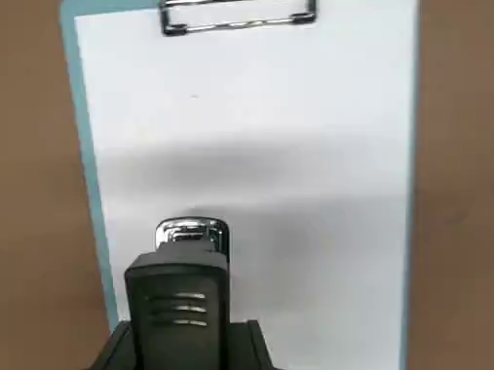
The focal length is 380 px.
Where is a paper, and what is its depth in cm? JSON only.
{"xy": [270, 129], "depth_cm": 24.9}
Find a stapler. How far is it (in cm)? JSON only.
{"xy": [182, 314], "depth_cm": 11.1}
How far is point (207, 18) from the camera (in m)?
0.232
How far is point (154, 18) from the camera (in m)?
0.233
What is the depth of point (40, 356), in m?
0.291
